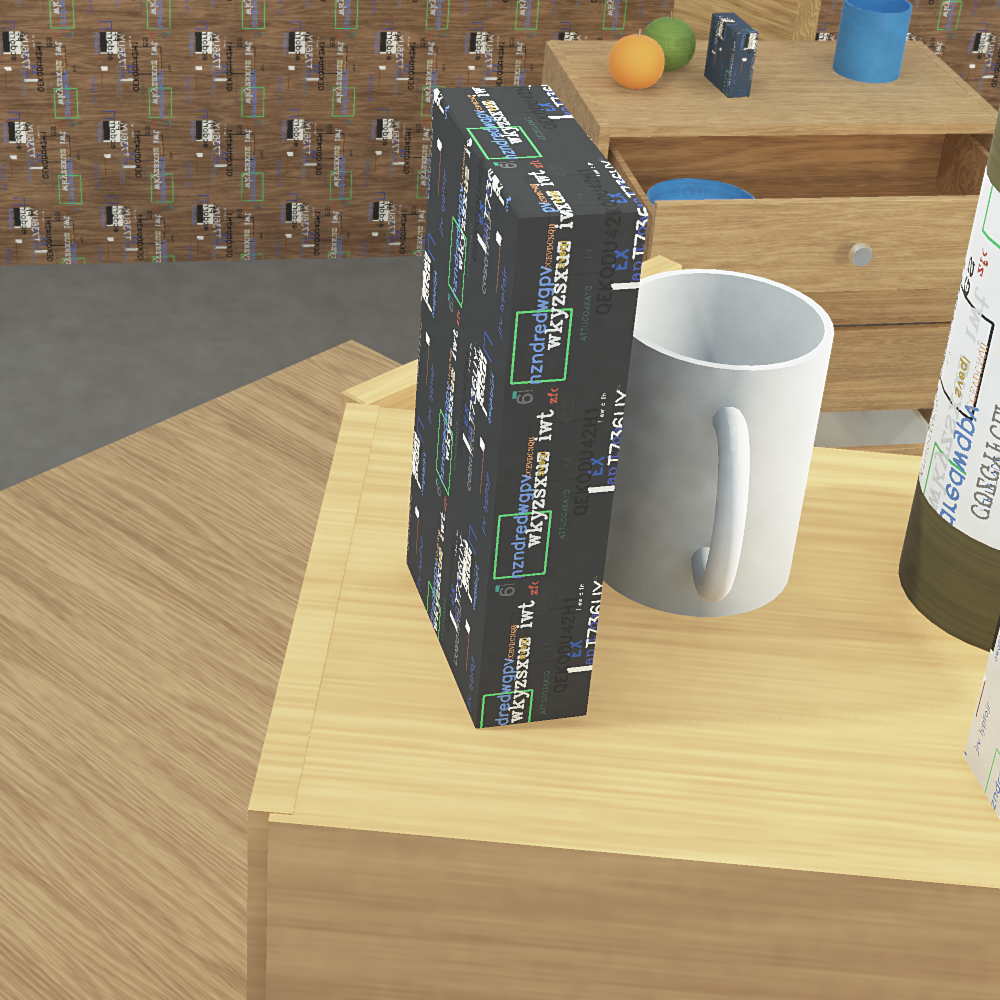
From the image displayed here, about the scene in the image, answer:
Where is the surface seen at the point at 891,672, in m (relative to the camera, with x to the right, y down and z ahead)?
(0.131, 0.058, 0.660)

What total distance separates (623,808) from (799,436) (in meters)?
0.14

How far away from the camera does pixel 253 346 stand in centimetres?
325.8

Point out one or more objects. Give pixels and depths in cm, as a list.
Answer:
- mug (713, 436): 64.0 cm

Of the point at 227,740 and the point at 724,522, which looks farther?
the point at 227,740

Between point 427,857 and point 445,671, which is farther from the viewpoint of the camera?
point 445,671

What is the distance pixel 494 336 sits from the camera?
21.93 inches

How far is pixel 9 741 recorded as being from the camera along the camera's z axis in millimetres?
1283

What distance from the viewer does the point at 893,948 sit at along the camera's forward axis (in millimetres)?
589

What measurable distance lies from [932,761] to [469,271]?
213 millimetres

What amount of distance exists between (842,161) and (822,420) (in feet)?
1.46

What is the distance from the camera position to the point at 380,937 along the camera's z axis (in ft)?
1.96

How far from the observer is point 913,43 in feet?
8.89

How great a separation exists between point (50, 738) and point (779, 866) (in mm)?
807

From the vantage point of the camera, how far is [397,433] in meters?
0.77

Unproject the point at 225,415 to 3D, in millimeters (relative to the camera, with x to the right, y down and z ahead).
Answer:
(-230, -71, 1653)

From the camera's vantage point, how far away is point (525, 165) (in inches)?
21.75

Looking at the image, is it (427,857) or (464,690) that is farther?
(464,690)
